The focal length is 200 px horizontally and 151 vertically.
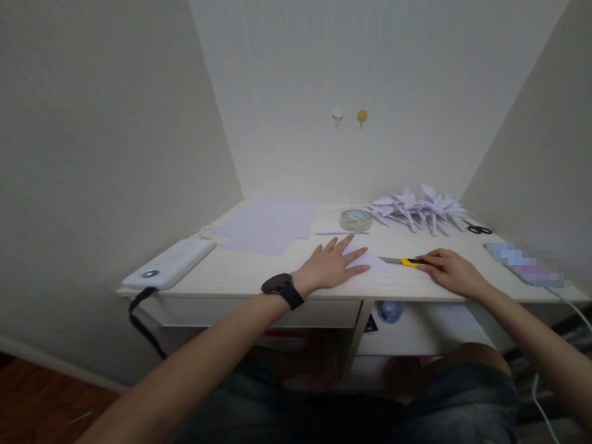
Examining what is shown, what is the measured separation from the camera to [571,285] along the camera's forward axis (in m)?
0.259

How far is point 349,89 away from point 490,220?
654 millimetres

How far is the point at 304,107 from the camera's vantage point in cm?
56.4

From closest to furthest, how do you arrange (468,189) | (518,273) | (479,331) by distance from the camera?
(518,273) < (479,331) < (468,189)

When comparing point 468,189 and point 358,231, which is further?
point 468,189

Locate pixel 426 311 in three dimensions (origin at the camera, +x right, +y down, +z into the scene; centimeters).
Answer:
(40.4, 37.4, 54.2)

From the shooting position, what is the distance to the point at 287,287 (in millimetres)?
290

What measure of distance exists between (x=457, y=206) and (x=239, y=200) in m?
0.734

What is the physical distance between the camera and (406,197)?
0.558 metres

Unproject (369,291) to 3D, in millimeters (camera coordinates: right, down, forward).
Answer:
(130, 166, 331)

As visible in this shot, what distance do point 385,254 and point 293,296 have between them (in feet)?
0.749

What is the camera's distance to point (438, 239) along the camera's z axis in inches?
17.72

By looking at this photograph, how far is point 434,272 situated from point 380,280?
0.349 ft

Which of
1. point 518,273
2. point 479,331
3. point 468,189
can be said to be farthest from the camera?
point 468,189

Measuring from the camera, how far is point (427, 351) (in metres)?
0.455

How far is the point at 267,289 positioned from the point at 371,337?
448 millimetres

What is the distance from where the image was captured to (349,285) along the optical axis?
345 millimetres

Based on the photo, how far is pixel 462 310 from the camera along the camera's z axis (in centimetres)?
51.1

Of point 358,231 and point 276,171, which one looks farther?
point 276,171

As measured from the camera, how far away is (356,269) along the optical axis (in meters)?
0.360

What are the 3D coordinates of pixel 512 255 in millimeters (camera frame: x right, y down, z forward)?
(499, 104, 357)

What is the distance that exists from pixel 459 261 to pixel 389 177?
440 mm
